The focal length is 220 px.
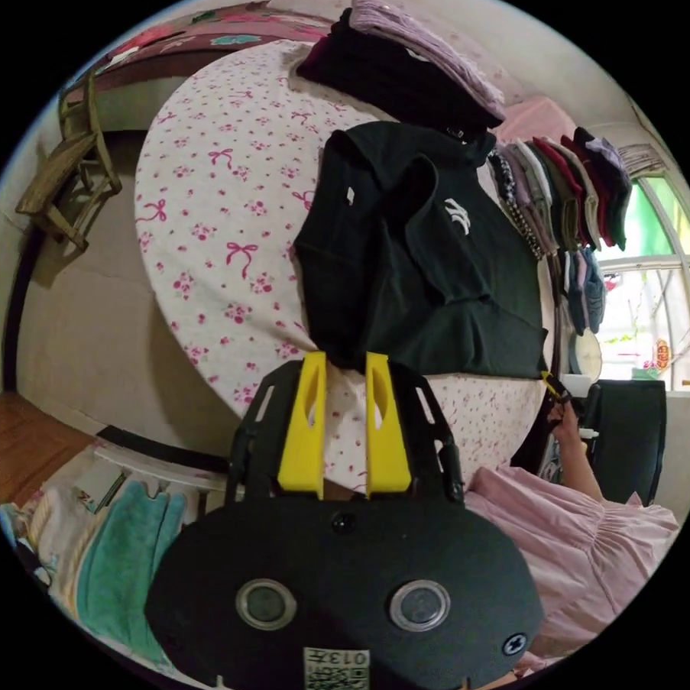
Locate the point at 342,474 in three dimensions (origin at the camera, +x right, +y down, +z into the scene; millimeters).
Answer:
(-2, 134, 199)

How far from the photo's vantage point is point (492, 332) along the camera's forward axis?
33.5cm

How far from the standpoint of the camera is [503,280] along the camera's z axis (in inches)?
15.12

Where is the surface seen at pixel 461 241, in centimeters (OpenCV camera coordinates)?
(19.0, -17.1, 30.1)

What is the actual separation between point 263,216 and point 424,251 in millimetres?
198

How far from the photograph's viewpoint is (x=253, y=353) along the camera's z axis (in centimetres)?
16.5

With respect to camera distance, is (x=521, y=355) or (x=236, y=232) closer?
(x=236, y=232)

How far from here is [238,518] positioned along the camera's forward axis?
1.64 inches

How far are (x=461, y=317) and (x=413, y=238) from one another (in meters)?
0.13

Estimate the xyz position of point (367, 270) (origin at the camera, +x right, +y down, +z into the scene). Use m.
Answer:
(0.023, -0.076, 0.210)

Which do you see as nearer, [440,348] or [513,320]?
[440,348]

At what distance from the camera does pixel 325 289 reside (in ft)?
0.61

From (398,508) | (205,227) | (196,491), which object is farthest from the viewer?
(196,491)

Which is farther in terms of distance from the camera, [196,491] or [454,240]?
[196,491]

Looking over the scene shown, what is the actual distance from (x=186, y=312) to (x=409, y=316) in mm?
218

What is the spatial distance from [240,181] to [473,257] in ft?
1.19

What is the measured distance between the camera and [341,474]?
19.8 cm

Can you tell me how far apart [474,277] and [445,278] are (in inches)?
3.02

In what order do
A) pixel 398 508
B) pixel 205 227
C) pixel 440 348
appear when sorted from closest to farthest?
1. pixel 398 508
2. pixel 205 227
3. pixel 440 348

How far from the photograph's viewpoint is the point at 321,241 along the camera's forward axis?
18.9 centimetres

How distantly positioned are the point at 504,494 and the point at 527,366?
340 millimetres

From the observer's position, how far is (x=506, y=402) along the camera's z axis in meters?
0.38

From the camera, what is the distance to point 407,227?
236 millimetres
